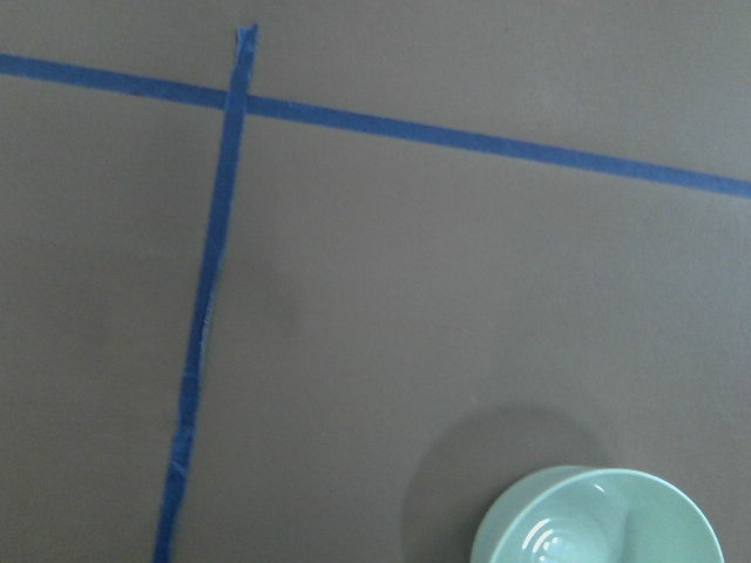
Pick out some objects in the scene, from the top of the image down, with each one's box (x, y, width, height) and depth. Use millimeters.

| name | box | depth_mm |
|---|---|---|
| blue tape | [153, 25, 104, 538] | 255 |
| blue tape | [0, 55, 751, 142] | 253 |

